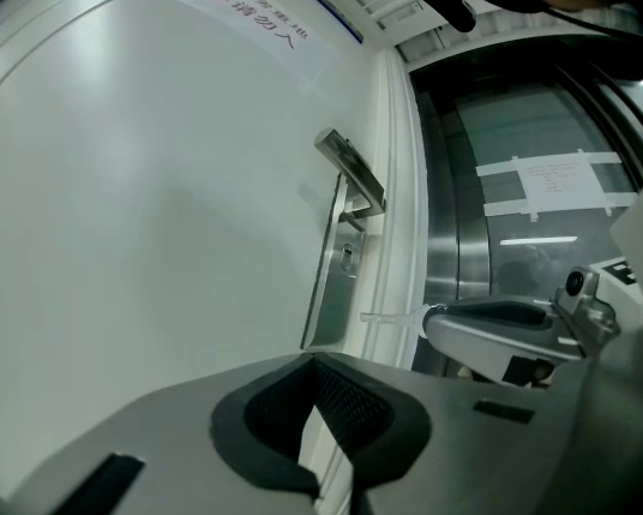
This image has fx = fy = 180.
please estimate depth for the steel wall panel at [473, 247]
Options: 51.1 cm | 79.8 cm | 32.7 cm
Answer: 51.1 cm
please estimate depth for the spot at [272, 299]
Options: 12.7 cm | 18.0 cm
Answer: 18.0 cm
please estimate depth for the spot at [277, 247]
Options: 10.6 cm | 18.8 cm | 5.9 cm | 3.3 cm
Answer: 18.8 cm
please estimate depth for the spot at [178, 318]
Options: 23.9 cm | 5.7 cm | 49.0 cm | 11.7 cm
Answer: 11.7 cm
